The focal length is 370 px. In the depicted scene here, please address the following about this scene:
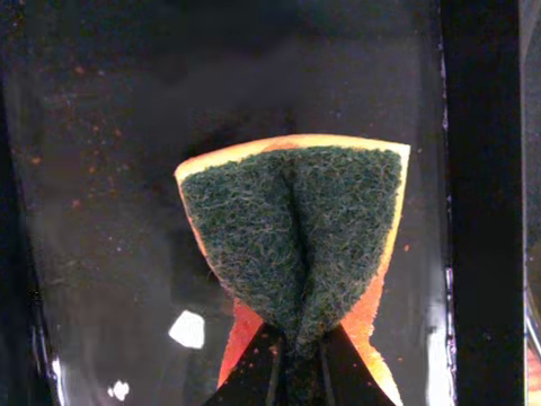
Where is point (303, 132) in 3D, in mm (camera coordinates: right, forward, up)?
(14, 149, 29)

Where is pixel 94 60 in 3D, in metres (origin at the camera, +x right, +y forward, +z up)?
(-0.064, 0.138, 0.052)

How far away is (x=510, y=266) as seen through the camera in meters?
0.129

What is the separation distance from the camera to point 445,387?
0.167 m

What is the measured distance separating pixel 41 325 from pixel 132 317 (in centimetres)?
3.2

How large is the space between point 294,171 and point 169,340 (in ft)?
0.364

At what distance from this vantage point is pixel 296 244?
7.4cm

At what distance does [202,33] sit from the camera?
0.141 metres

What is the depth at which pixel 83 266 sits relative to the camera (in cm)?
14.5

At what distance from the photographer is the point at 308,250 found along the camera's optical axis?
0.073 m

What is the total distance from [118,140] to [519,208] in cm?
14.8

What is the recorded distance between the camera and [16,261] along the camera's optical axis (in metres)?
0.135

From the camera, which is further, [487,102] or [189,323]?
[189,323]

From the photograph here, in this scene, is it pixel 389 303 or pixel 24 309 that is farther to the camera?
pixel 389 303

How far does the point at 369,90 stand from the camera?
0.492 feet

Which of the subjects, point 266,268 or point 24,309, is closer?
point 266,268

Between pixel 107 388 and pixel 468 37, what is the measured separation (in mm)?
199

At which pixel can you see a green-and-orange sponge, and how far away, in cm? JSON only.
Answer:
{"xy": [296, 243], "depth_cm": 7.4}
